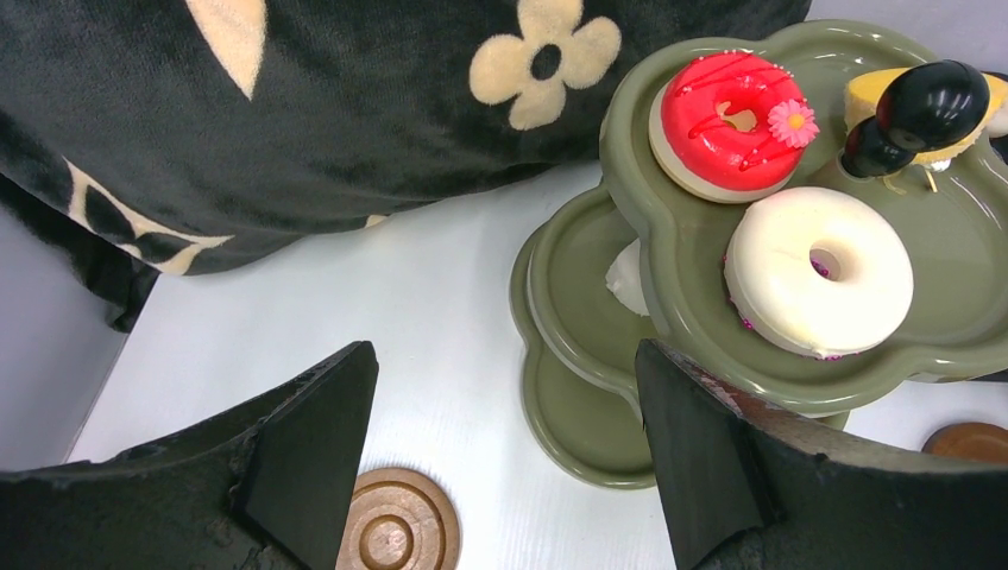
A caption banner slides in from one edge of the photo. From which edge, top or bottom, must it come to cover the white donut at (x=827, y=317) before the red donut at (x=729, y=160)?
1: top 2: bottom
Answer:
2
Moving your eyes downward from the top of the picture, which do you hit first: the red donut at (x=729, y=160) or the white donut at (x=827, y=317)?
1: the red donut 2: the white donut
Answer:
1
